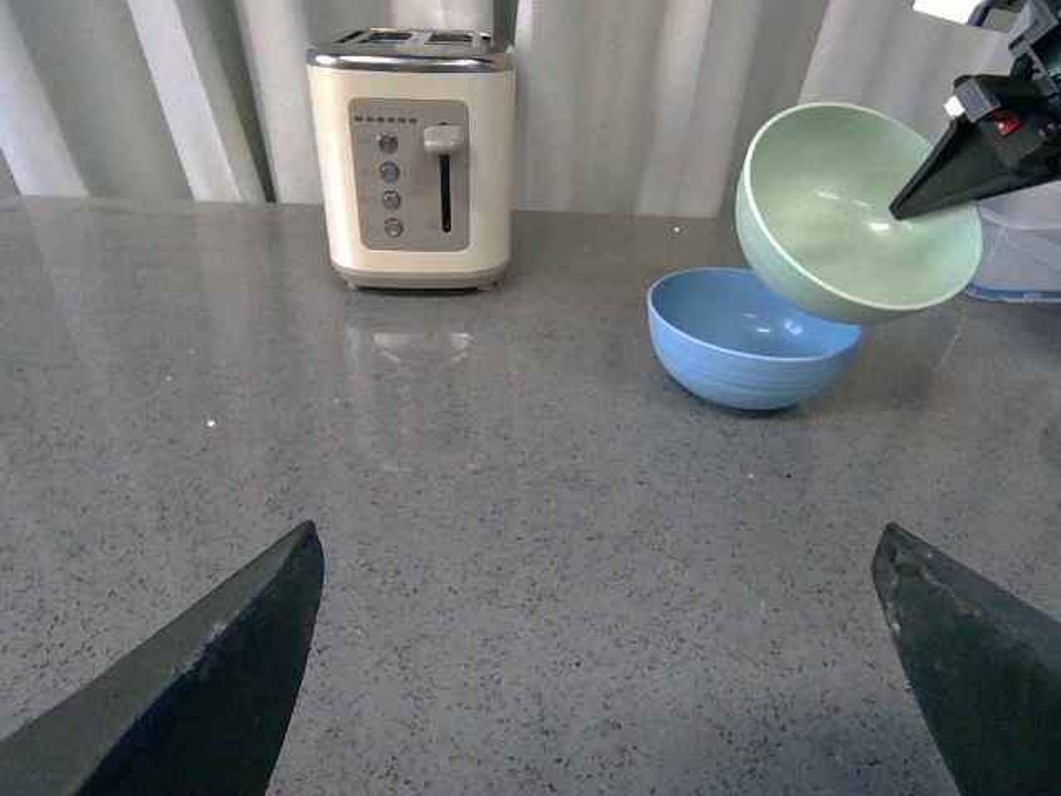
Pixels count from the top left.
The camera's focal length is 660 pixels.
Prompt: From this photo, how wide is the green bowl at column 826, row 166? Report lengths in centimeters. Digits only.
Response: 14

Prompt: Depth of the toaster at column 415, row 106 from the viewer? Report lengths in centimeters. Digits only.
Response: 46

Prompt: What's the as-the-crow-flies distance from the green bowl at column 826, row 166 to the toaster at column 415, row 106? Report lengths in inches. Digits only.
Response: 11

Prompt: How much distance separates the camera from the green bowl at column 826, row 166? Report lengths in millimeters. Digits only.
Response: 418

